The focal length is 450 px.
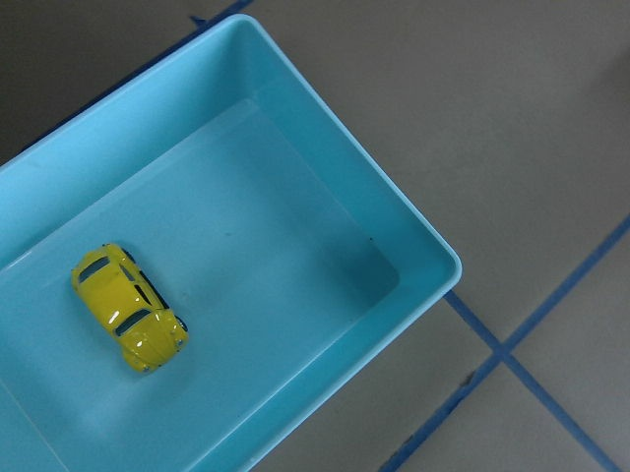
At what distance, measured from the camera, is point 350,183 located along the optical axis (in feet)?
1.188

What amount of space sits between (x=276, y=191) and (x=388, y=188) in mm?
103

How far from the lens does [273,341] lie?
0.362 metres

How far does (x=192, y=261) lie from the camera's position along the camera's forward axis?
0.368 m

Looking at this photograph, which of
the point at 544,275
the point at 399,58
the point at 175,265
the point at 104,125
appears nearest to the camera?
the point at 104,125

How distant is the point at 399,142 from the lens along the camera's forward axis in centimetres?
40.9

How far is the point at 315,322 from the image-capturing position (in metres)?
0.368

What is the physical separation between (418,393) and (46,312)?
0.991ft

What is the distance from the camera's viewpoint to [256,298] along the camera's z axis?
367mm

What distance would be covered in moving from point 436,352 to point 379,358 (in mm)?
49

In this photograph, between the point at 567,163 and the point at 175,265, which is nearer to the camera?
the point at 175,265

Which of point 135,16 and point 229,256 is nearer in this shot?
point 229,256

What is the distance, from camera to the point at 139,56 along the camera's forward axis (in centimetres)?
40.2

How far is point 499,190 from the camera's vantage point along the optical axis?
0.409 meters

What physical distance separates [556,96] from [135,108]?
37.6 centimetres

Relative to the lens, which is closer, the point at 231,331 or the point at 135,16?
the point at 231,331

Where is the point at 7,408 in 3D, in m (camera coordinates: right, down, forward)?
(-0.229, 0.130, 0.336)

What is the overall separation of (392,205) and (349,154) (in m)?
0.049

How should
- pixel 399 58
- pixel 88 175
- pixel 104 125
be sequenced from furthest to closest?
pixel 399 58 → pixel 88 175 → pixel 104 125

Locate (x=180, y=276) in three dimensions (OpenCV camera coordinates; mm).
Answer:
(-108, 34, 365)

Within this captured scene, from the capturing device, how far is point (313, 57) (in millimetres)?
416

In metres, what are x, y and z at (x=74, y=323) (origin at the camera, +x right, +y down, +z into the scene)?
(-0.187, 0.069, 0.352)

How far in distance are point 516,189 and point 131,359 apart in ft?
1.160
